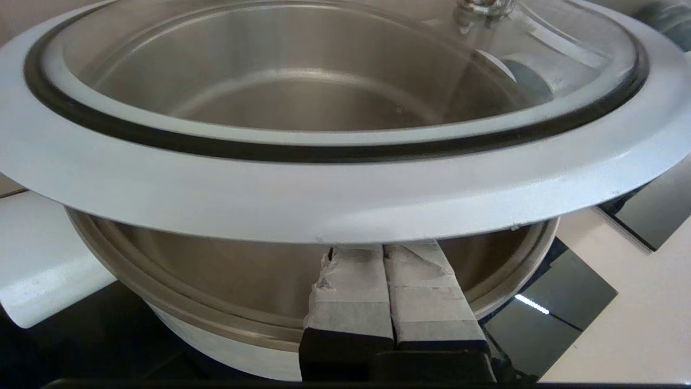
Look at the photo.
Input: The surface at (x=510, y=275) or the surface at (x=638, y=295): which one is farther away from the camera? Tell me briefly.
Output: the surface at (x=638, y=295)
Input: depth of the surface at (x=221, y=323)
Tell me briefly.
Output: Around 5.2 in.
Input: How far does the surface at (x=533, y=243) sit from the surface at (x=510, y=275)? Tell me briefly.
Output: Roughly 1.0 in.
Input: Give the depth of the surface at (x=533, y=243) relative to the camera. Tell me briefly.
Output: Somewhere near 7.4 in.
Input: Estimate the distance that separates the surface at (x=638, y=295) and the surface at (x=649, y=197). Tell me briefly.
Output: About 6.0 in, straight-line.
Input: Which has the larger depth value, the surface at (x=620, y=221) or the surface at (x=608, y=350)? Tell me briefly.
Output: The more distant is the surface at (x=620, y=221).
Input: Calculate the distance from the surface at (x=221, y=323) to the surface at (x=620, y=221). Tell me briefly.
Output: Somewhere around 16.5 in.
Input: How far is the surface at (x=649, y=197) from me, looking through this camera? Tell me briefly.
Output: Its depth is about 16.0 in.
